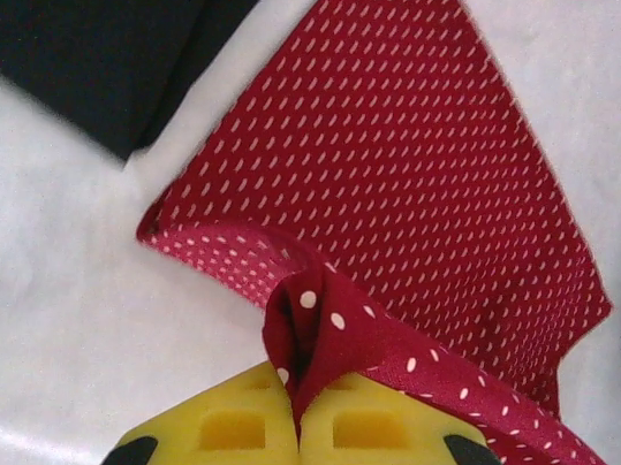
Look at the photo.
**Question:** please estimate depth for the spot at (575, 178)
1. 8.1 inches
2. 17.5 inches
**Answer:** 2.

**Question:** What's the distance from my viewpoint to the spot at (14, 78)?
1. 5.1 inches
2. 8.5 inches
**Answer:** 2.

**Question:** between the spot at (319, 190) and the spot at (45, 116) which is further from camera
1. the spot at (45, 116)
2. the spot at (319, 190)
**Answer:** 2.

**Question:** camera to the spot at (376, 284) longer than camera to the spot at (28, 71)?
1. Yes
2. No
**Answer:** 1.

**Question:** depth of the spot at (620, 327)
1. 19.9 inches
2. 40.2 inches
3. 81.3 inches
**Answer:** 1.

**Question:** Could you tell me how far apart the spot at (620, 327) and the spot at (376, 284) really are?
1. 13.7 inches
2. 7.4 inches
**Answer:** 1.

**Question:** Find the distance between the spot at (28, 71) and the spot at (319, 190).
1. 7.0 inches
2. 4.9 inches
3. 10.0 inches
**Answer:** 1.

